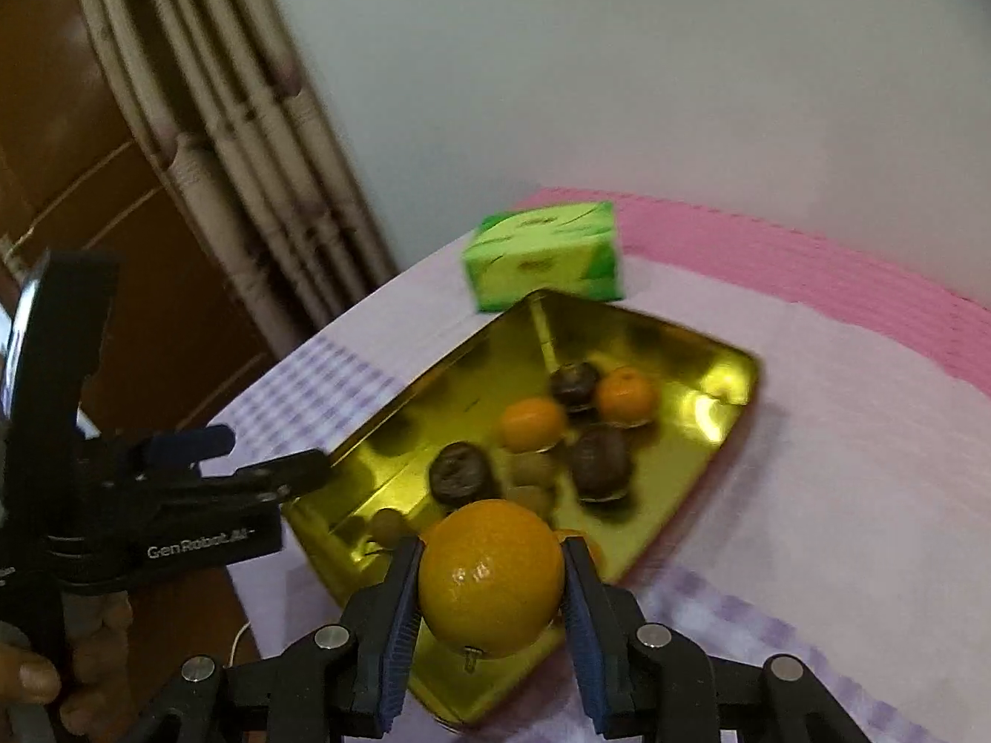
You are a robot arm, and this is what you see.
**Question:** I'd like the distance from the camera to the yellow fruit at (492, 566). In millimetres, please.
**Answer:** 98

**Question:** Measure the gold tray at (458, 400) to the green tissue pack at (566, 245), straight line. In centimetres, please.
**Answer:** 15.1

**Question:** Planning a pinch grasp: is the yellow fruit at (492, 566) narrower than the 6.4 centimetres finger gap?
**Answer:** Yes.

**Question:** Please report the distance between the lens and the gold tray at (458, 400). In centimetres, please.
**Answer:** 30.6

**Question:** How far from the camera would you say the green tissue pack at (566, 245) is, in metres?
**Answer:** 0.334

